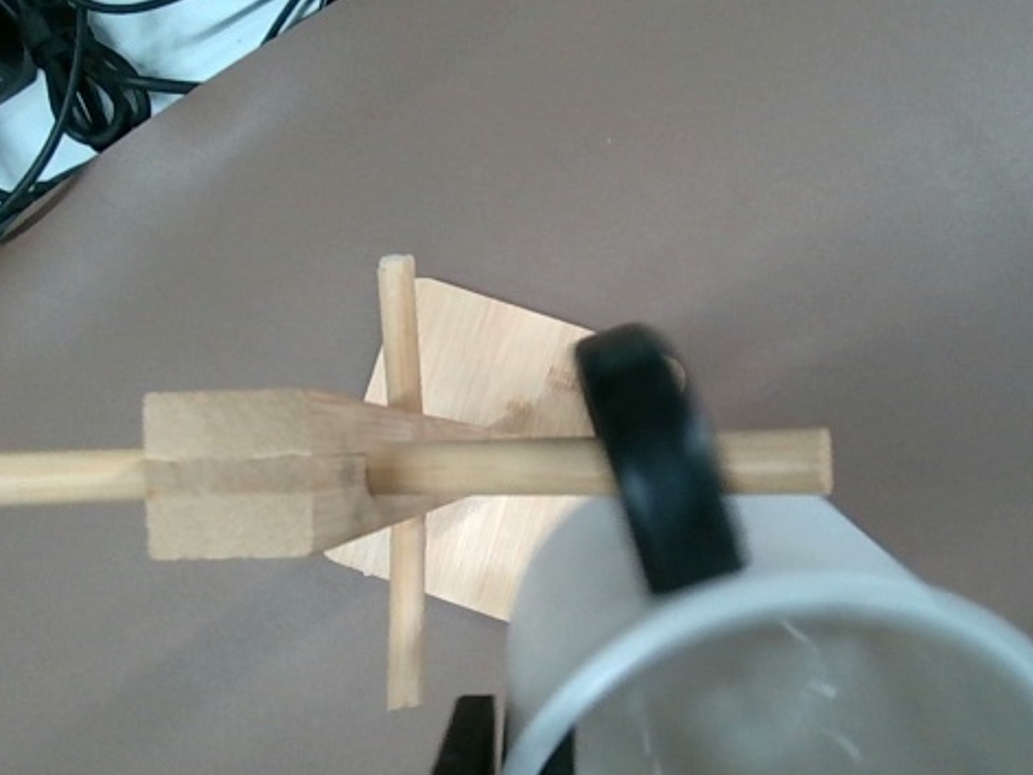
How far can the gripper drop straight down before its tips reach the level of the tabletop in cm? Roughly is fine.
30 cm.
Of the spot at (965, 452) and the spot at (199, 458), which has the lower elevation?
The spot at (965, 452).
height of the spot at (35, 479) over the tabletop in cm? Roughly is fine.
32 cm.
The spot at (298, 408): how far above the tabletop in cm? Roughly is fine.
34 cm.
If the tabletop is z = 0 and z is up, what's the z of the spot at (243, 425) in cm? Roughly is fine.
34 cm.
